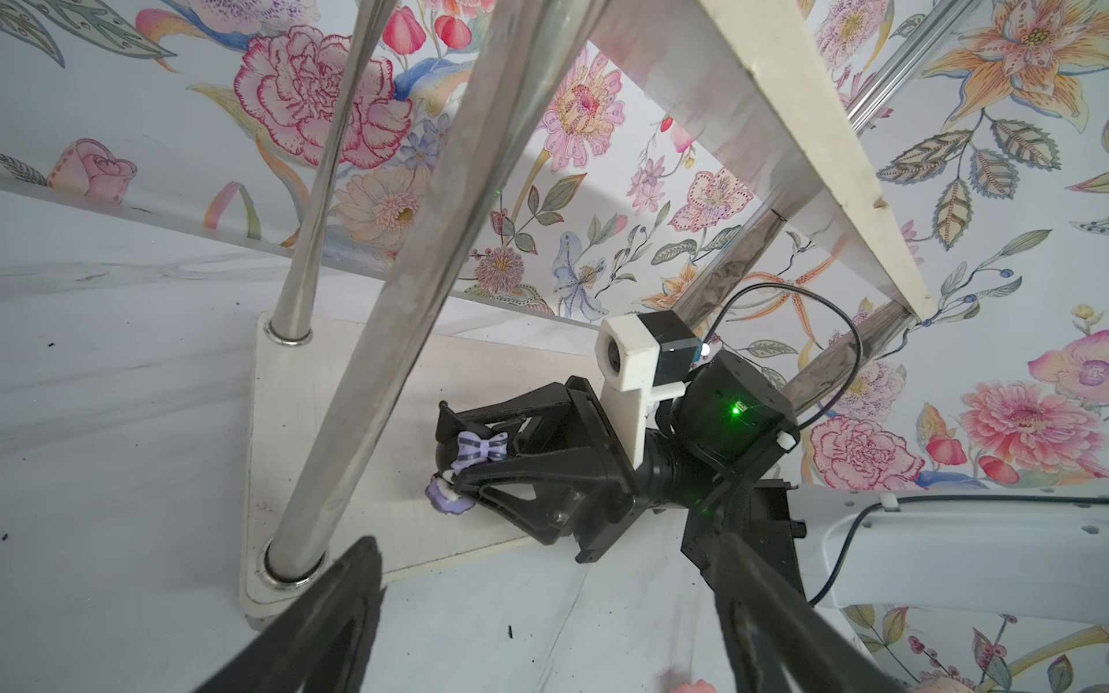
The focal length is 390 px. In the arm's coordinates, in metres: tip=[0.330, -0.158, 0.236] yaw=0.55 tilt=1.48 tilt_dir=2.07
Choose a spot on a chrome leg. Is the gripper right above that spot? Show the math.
Chrome leg: at (540, 32)
Going straight down, the gripper lands: below the image
Gap right in the image ~ -0.055 m
Gap up in the image ~ 0.049 m
Image right, in the arm's axes = (cos(yaw), sin(yaw)) = (cos(0.55), sin(0.55)) = (0.853, 0.523)
Image up, in the arm's axes = (-sin(yaw), cos(yaw)) = (-0.523, 0.853)
Move = gap right * image right + gap up * image up = -0.055 * (0.853, 0.523) + 0.049 * (-0.523, 0.853) = (-0.073, 0.013) m
New position = tip + move = (0.330, -0.158) + (-0.073, 0.013) = (0.257, -0.145) m
Distance to move = sqrt((-0.073)**2 + 0.013**2) = 0.074 m
Lined up (within 0.02 m)? 0.074 >= 0.02, so no
